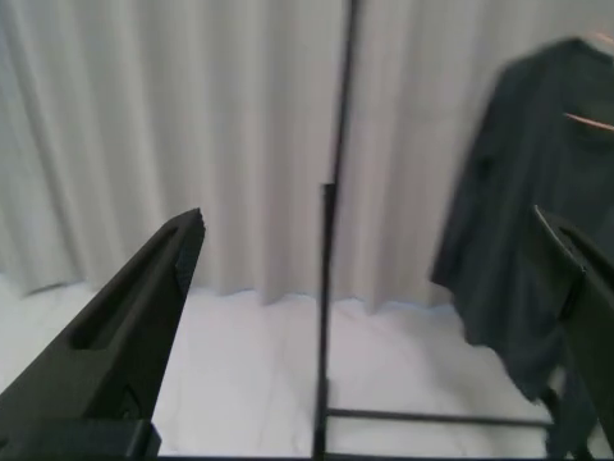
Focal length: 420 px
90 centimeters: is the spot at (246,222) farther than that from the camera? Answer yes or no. Yes.
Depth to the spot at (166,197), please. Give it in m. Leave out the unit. 1.520
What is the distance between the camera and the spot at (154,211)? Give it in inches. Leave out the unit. 61.0
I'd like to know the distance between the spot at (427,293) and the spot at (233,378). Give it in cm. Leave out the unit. 81.0
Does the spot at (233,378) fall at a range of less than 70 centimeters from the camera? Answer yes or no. No.
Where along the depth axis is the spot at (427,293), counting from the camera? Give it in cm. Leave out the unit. 163.8
